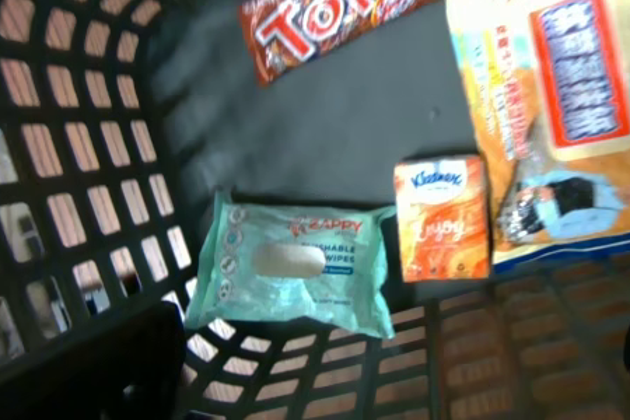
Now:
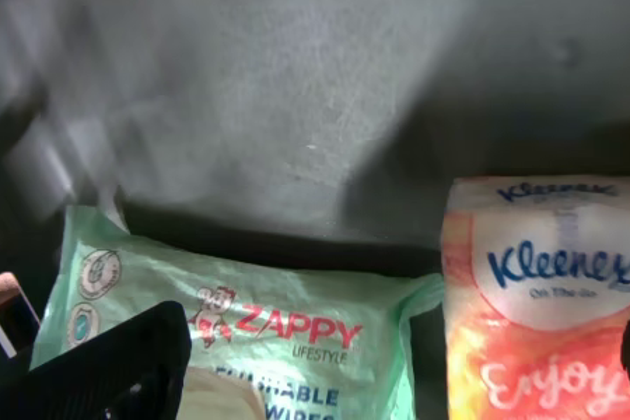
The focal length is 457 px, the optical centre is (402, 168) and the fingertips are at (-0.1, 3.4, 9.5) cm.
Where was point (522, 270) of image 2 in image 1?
[422, 181]
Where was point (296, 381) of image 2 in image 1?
[337, 244]
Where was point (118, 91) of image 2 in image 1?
[243, 140]
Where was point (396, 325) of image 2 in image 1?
[376, 224]
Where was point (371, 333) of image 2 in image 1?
[366, 225]
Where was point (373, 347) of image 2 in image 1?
[367, 231]
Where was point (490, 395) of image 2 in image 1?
[416, 236]
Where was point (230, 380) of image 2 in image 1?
[308, 247]
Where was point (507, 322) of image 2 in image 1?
[419, 203]
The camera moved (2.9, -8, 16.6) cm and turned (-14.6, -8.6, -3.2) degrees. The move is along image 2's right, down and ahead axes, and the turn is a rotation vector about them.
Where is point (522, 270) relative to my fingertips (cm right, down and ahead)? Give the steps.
Match in image 1: (422, 181)
Lens distortion: small
Corrected for the turn = (422, 181) rotated by (14.6, 8.6, 3.2) degrees = (496, 65)
Parallax in y = 65 - 270 = -205 px
Pixels from centre = 65 - 168 = -103 px
Depth = (focal length × move down - pixels from centre × move ahead) / parallax = (457 × (-8) - (-103) × 16.6) / (-205) = (-3656 - (-1709.8)) / (-205) = -1946.2 / (-205) = 9.5 cm
Right of the camera = (x - centre x) × depth / focal length = (522 - 402) × 9.5 / 457 = 2.5 cm
Down from the camera = (y - centre y) × depth / focal length = (270 - 168) × 9.5 / 457 = 2.1 cm
From the fingertips = (right, down, depth) - fingertips = (2.5, 2.1, 9.5) - (-0.1, 3.4, 9.5) = (2.6, -1.3, 0.0) cm
If I closed now, would that point be between the fingertips? maybe
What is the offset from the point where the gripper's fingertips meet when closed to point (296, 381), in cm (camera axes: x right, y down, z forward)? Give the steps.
Match in image 1: (337, 244)
Lens distortion: small
Corrected for the turn = (337, 244) rotated by (14.6, 8.6, 3.2) degrees = (406, 125)
Parallax in y = 125 - 381 = -256 px
Pixels from centre = 125 - 168 = -43 px
Depth = (focal length × move down - pixels from centre × move ahead) / parallax = (457 × (-8) - (-43) × 16.6) / (-256) = (-3656 - (-713.8)) / (-256) = -2942.2 / (-256) = 11.5 cm
Right of the camera = (x - centre x) × depth / focal length = (296 - 402) × 11.5 / 457 = -2.7 cm
Down from the camera = (y - centre y) × depth / focal length = (381 - 168) × 11.5 / 457 = 5.4 cm
From the fingertips = (right, down, depth) - fingertips = (-2.7, 5.4, 11.5) - (-0.1, 3.4, 9.5) = (-2.6, 2.0, 2.0) cm
If I closed now, would that point be between the fingertips? no
